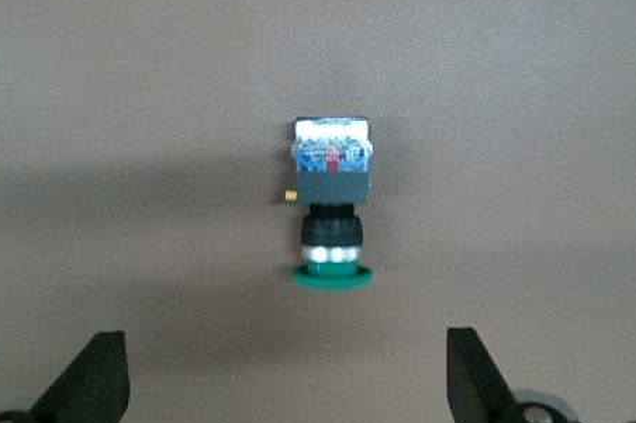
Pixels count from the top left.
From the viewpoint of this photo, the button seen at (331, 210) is 247mm away.
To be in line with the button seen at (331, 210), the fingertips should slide 15mm right.
